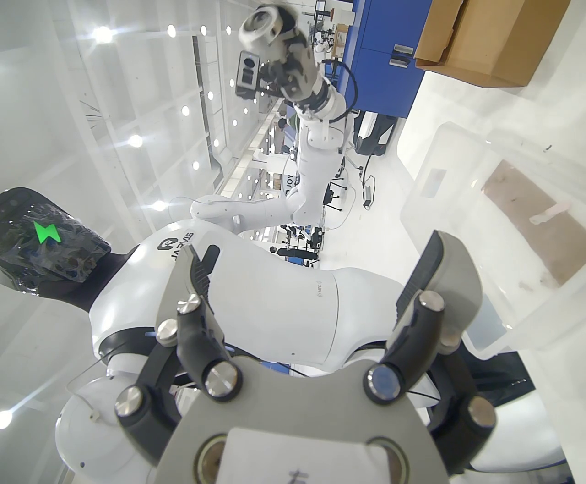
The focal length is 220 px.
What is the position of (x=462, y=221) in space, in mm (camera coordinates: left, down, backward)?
(-301, -20, -410)

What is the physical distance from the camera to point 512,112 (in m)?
0.329

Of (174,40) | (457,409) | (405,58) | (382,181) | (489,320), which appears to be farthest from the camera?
(174,40)

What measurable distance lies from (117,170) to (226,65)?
3.705 meters

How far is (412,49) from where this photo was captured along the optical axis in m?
1.085

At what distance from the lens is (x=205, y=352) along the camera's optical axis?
0.066 metres

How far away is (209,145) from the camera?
5.219 m

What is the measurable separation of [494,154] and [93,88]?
420.0cm

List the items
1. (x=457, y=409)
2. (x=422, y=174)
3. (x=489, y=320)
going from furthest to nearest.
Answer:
(x=422, y=174)
(x=489, y=320)
(x=457, y=409)

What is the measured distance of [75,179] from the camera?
2564mm

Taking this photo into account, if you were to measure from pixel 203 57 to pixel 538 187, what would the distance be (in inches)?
232.18

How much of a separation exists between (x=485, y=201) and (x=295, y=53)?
0.379 m

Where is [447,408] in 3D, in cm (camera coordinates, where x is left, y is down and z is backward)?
(-4.7, 5.7, -6.8)

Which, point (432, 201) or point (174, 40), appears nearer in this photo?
point (432, 201)

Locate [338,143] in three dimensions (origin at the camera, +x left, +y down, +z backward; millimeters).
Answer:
(-78, -191, -469)

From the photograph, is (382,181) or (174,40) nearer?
(382,181)

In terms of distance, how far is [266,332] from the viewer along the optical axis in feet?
1.336

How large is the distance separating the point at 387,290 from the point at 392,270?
1545mm

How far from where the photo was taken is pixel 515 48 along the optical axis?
0.894 feet

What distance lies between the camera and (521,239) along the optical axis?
30.0 centimetres

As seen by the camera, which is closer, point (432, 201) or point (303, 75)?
point (303, 75)

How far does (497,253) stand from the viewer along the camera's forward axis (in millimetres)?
333

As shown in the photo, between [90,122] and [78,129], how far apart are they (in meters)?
0.271
